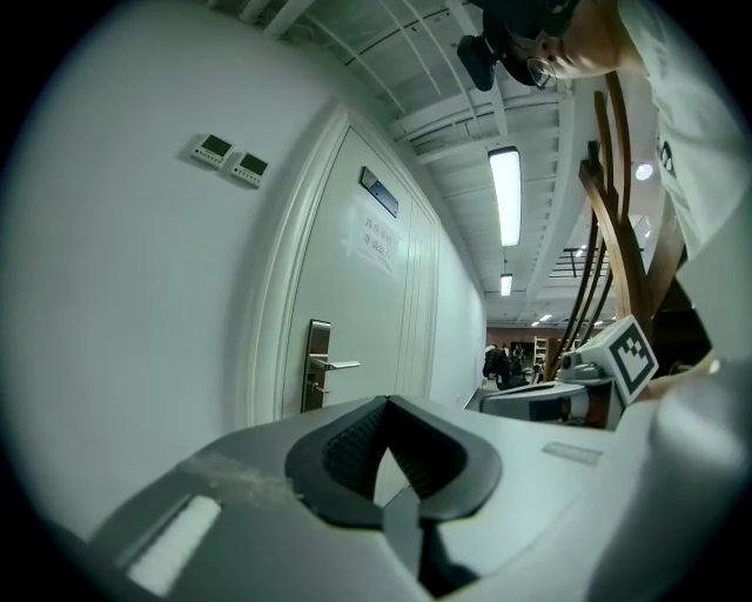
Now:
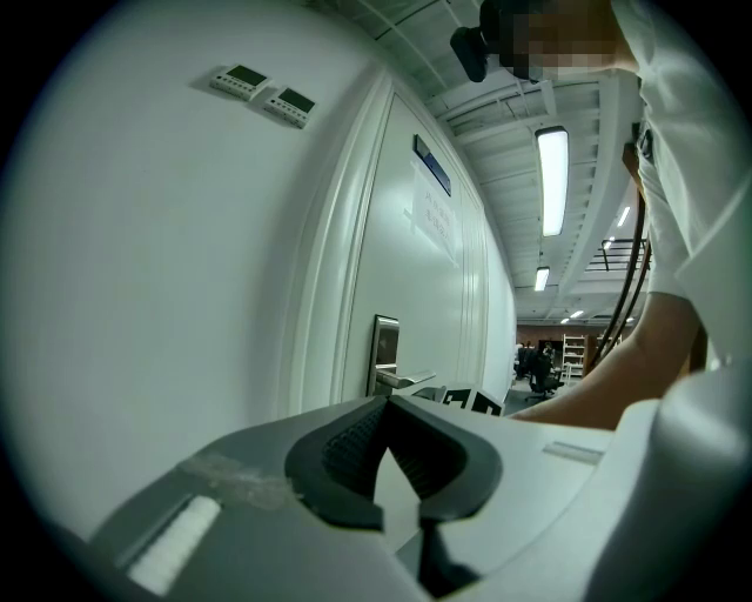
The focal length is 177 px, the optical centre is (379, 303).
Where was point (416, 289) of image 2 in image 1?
[349, 299]
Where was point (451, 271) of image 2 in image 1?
[391, 284]
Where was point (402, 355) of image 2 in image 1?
[335, 348]
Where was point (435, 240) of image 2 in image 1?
[372, 259]
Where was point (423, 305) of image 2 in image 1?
[356, 311]
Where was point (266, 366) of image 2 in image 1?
[234, 347]
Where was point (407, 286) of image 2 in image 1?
[339, 297]
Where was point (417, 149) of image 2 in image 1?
[362, 181]
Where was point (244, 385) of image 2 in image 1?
[222, 357]
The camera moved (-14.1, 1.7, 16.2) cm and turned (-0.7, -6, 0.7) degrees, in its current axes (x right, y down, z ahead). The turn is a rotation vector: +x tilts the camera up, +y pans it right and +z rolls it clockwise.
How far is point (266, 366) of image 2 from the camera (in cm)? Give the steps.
Match in image 1: (234, 347)
Lens distortion: too large to triangulate
Depth ≈ 19.7 cm
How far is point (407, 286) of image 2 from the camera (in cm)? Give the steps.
Match in image 1: (339, 297)
Lens distortion: small
Without the rotation = (339, 297) rotated by (0.7, 6, -0.7) degrees = (358, 295)
Parallax in x = 358 − 407 = -49 px
Pixels from centre = 358 − 379 = -21 px
Depth = (focal length × move right − pixels from centre × move ahead) / parallax = (177 × (-14.1) − (-21) × 16.2) / (-49) = (-2495.7 − (-340.2)) / (-49) = -2155.5 / (-49) = 44.0 cm
